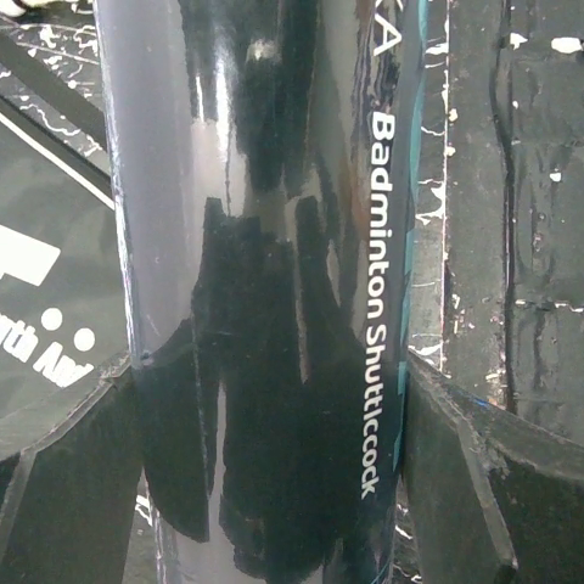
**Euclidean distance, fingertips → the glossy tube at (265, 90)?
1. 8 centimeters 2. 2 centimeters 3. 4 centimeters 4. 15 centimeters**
1

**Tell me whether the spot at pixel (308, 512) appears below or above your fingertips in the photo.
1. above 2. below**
2

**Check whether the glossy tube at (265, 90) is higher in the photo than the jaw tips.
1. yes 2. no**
1

